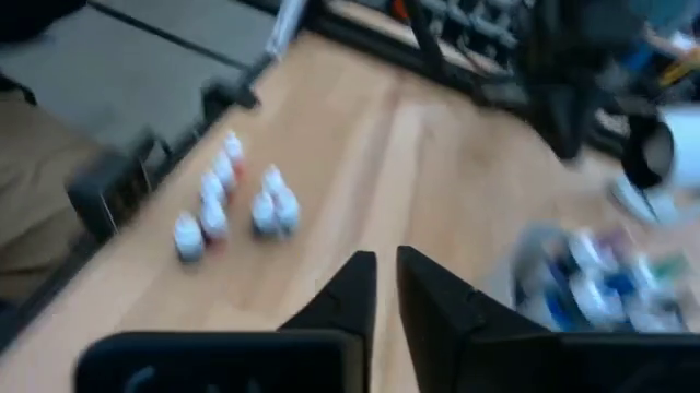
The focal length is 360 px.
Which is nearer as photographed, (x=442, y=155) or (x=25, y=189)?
(x=442, y=155)

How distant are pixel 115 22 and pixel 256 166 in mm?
2052

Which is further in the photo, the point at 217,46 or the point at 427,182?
the point at 217,46

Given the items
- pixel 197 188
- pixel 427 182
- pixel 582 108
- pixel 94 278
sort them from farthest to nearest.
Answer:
pixel 427 182 > pixel 582 108 > pixel 197 188 > pixel 94 278

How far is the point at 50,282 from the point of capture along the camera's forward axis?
240 mm

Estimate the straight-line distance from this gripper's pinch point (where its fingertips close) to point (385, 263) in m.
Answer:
0.23

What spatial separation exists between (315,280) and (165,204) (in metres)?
0.14

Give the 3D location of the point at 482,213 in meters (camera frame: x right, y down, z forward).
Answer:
(0.153, 0.018, 0.414)

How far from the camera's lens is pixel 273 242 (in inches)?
12.20

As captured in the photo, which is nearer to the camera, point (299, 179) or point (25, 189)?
point (299, 179)

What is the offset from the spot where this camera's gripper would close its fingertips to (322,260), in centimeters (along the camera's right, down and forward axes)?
(-3.7, 3.6, 20.3)

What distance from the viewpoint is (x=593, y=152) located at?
59.4cm

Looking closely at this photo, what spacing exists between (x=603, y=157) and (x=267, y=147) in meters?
0.55

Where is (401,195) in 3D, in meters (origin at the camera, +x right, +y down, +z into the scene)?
(0.055, -0.002, 0.394)

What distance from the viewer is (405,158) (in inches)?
17.26

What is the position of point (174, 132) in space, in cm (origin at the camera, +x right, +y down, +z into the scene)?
(-72.5, -26.8, 144.2)

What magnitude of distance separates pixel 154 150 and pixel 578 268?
0.37 metres

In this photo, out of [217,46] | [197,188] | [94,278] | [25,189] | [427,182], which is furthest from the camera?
[217,46]

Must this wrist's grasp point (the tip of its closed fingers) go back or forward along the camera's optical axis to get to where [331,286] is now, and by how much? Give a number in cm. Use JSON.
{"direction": "back", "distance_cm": 3.3}

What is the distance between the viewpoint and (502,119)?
575 mm

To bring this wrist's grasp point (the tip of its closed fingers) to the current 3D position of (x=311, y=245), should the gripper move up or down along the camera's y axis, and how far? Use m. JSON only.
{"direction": "down", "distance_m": 0.024}

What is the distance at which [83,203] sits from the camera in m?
0.24

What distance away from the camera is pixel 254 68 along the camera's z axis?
1.547 ft

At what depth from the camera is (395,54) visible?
58.0cm

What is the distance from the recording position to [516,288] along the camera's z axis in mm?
331

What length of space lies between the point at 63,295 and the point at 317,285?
0.18 metres

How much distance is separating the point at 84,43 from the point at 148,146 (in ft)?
6.11
